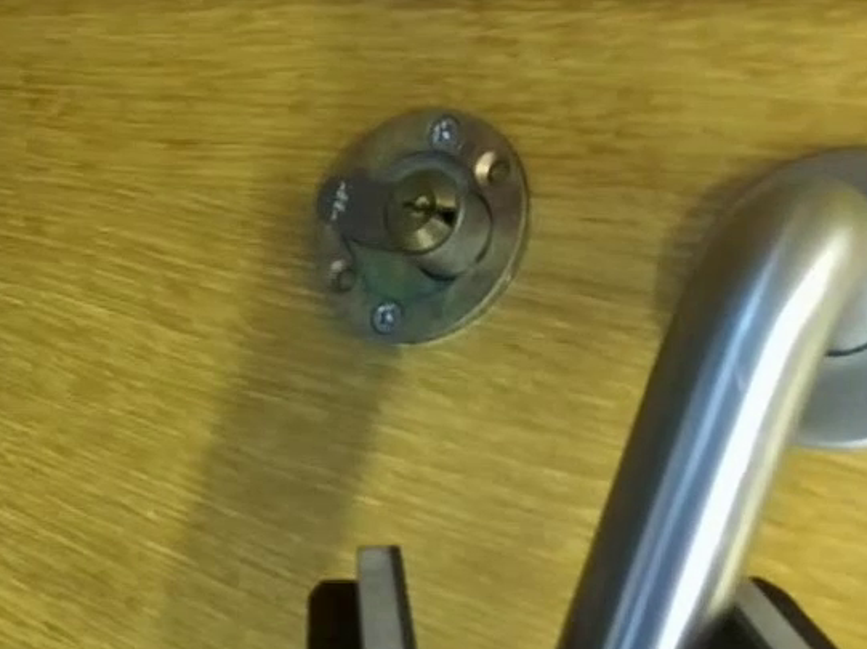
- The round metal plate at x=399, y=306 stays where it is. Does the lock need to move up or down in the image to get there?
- down
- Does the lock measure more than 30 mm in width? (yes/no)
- yes
